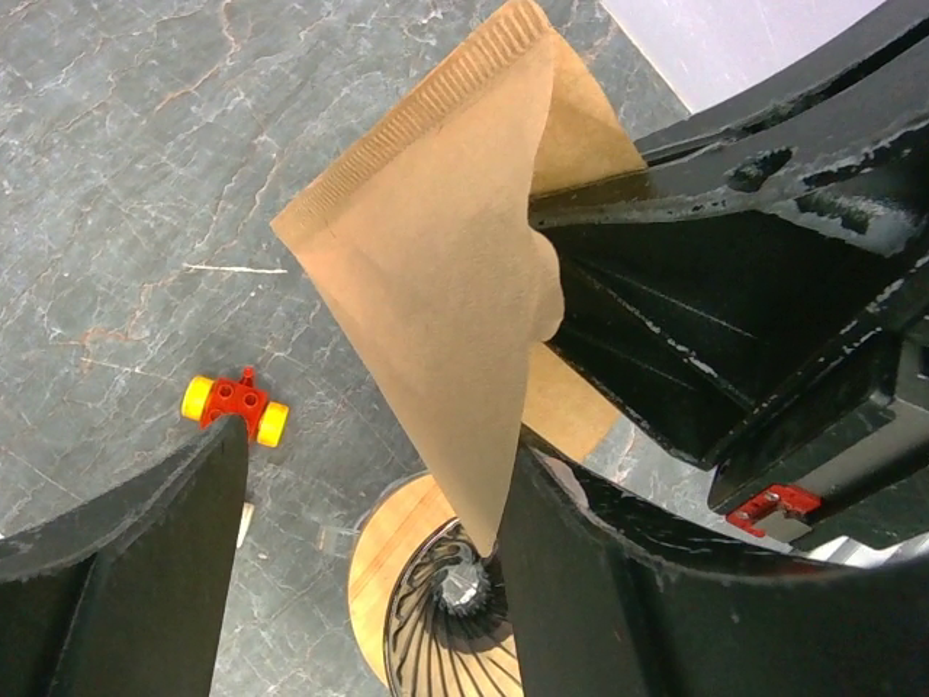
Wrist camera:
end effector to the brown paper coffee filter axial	2.4 cm
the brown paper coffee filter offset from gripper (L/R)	1.0 cm right
